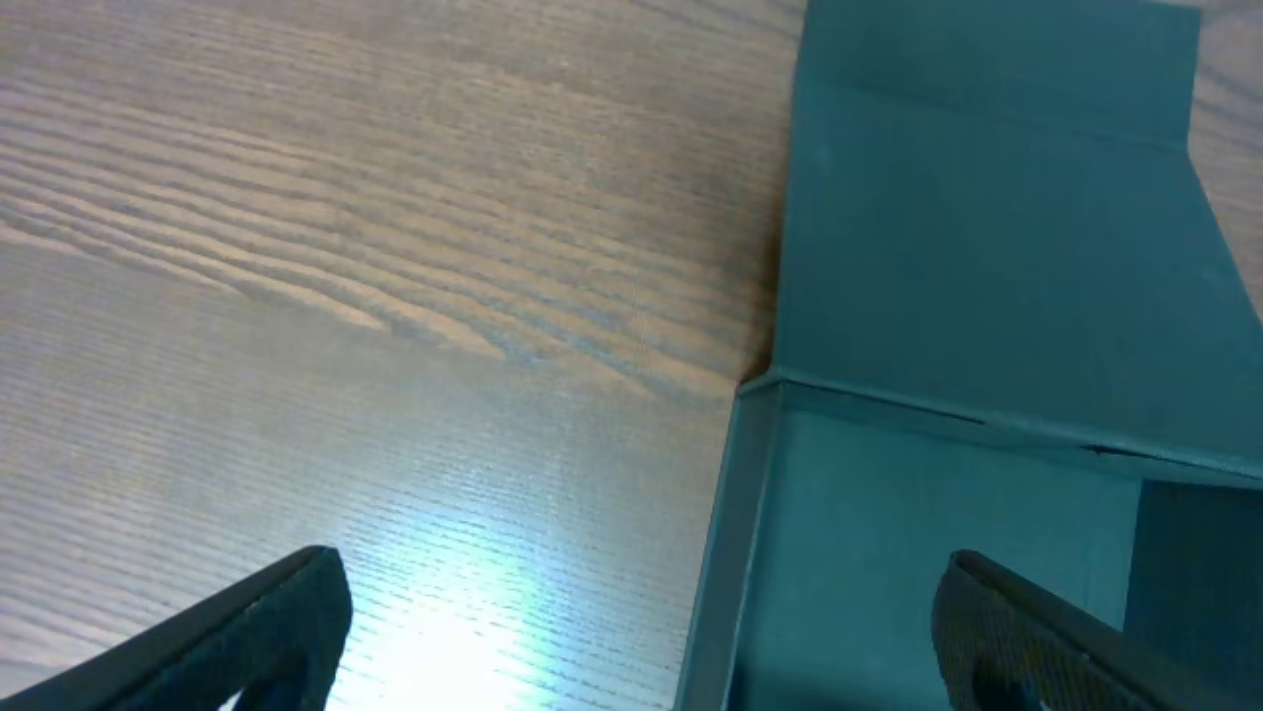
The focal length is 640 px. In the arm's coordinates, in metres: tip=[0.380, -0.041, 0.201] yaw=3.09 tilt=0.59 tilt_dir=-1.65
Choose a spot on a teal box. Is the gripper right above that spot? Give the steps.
Teal box: at (1015, 376)
Where the gripper would land: (624, 486)
Offset right in the picture ≈ 0.146 m
Offset up in the picture ≈ 0.047 m
Picture right, in the arm's axes = (cos(yaw), sin(yaw)) = (cos(3.09), sin(3.09)) = (-0.999, 0.052)
Picture up, in the arm's axes = (-sin(yaw), cos(yaw)) = (-0.052, -0.999)
Move = offset right · picture right + offset up · picture up = 0.146 · (-0.999, 0.052) + 0.047 · (-0.052, -0.999) = (-0.148, -0.039) m
New position = tip + move = (0.380, -0.041) + (-0.148, -0.039) = (0.232, -0.080) m
Length of the move = √((-0.148)² + (-0.039)²) = 0.153 m
Lined up (within 0.02 m)? 0.153 ≥ 0.02, so no
